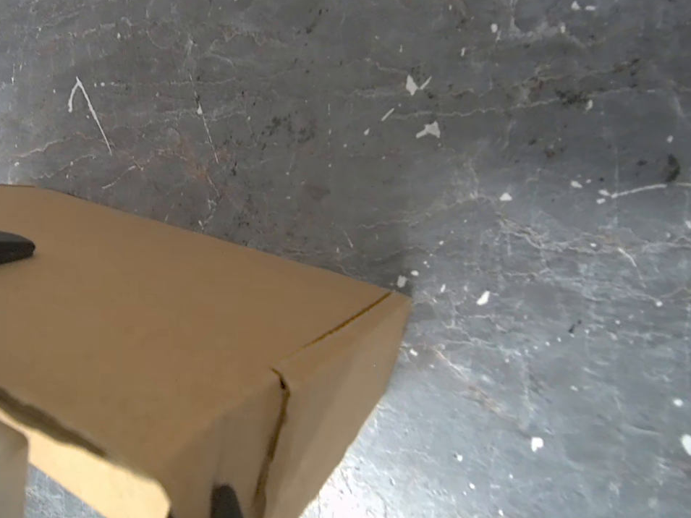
From the camera's point of view, is point [359, 129] more than 57 cm away? (Y/N)
Answer:
N
Give an estimate of the distance between point [412, 386] and the floor at [521, 95]. Report lengths in cm. Leave out the unit.
Answer:
14.0
Relative to the camera, is the floor at [521, 95] farther off than point [142, 41]? (Y/N)
Answer:
N
Is point [180, 273] at a shallower depth than point [283, 111]? (Y/N)
Answer:
Y
Point [82, 301] is how far from the camera? Report lengths in cm. Leave out the unit.
Answer:
13.1
